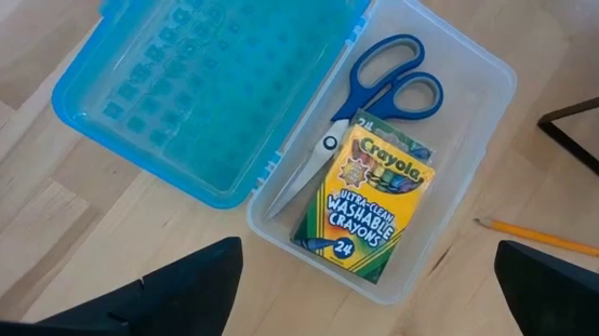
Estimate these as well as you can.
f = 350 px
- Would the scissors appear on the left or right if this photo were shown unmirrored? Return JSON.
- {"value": "right"}
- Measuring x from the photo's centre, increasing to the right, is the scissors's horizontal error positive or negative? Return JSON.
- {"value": "positive"}
